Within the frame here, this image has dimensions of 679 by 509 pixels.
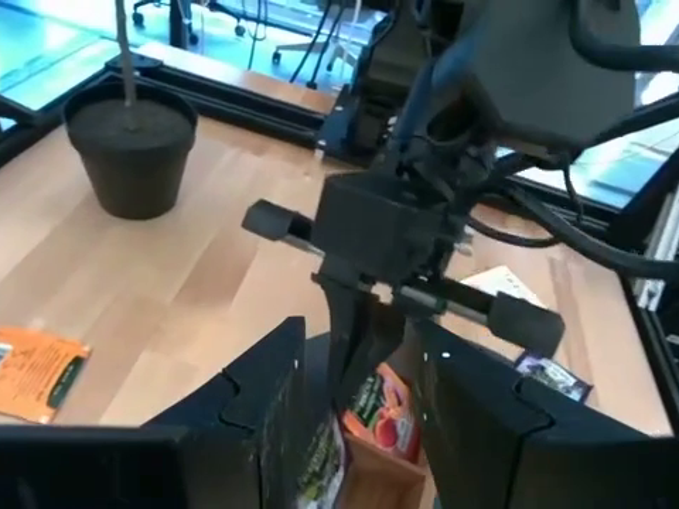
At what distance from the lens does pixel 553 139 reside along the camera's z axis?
0.174 meters

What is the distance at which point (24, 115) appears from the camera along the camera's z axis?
19.12 inches

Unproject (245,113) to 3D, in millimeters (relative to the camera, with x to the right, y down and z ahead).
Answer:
(-131, -195, 627)

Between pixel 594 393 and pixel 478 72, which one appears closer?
pixel 478 72

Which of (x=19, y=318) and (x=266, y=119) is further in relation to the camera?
(x=266, y=119)

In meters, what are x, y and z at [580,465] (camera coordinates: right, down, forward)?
(0.025, 0.022, 0.048)

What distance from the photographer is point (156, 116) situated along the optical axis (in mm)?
446

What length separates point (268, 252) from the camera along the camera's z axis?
47.2cm

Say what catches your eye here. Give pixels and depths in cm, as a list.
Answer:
- red-and-white sachet (381, 407): 34.6 cm

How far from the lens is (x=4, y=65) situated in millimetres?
2325

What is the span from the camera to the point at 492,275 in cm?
53.1

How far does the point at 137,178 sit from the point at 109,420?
0.212 meters

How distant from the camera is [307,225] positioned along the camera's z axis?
276 mm

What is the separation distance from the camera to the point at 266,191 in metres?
0.544

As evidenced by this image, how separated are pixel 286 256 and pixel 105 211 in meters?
0.193

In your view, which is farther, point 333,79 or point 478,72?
point 333,79

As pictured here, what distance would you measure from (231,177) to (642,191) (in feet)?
1.671
